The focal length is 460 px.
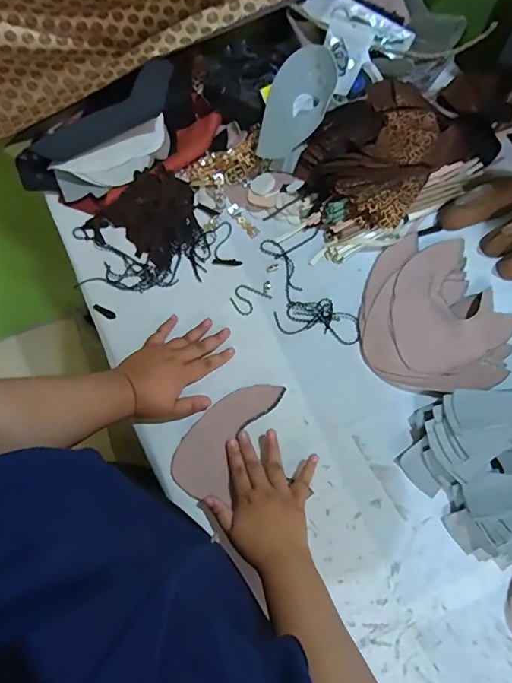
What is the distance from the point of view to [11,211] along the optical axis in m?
1.03

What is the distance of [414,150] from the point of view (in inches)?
25.27

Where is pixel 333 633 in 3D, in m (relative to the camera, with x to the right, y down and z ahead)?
(0.077, 0.294, 0.450)

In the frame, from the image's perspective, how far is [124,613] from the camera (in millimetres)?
232

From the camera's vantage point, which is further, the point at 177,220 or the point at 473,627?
the point at 177,220

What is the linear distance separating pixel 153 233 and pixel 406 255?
37.0 cm

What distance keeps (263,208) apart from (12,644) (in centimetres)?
62.1

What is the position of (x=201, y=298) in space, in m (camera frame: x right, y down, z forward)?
(-0.079, -0.061, 0.657)

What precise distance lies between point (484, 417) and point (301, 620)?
0.32 m

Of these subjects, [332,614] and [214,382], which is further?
[214,382]

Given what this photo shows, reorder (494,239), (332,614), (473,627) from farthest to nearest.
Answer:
(494,239) > (473,627) > (332,614)

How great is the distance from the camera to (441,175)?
0.68 metres

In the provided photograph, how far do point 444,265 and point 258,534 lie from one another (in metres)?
0.45

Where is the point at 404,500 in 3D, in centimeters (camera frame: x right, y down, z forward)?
(19.1, 20.6, 58.8)

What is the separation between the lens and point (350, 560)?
0.57 meters

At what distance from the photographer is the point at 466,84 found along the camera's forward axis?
75.5cm

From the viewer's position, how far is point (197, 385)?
617 millimetres

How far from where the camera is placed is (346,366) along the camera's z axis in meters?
0.63

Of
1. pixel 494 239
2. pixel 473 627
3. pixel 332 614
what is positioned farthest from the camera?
pixel 494 239

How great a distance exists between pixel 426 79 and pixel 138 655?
0.82 metres

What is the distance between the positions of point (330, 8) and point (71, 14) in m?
0.38

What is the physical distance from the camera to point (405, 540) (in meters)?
0.57

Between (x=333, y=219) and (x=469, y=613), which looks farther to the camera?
(x=333, y=219)
